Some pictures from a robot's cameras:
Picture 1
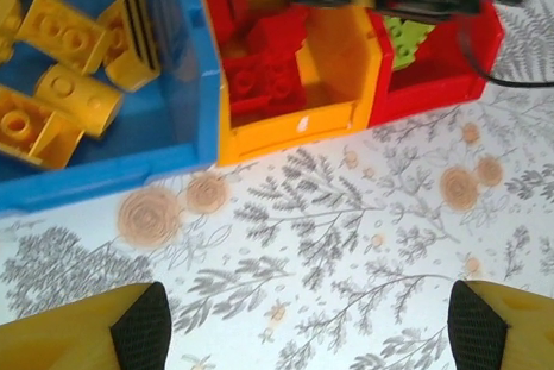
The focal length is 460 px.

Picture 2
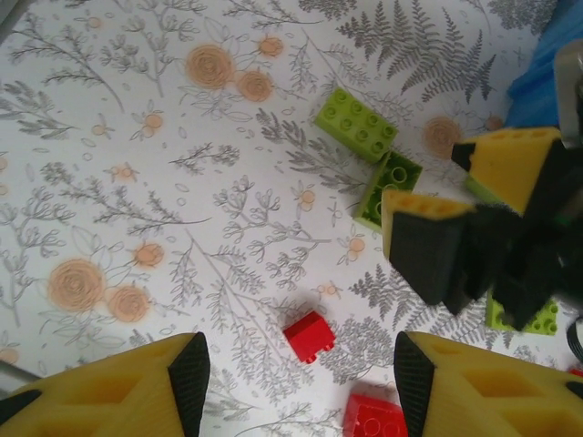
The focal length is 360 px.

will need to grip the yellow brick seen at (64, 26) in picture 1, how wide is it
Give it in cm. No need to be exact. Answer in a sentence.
The yellow brick seen at (64, 26) in picture 1 is approximately 3 cm in width.

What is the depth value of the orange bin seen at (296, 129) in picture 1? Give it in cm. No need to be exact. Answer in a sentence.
The orange bin seen at (296, 129) in picture 1 sits 32 cm from the camera.

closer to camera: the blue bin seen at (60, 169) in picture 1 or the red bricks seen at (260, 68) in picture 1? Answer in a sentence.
Between the blue bin seen at (60, 169) in picture 1 and the red bricks seen at (260, 68) in picture 1, the one closer to the camera is the blue bin.

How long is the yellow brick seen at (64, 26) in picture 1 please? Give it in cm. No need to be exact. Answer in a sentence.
Lengthwise, the yellow brick seen at (64, 26) in picture 1 comes in at around 5 cm.

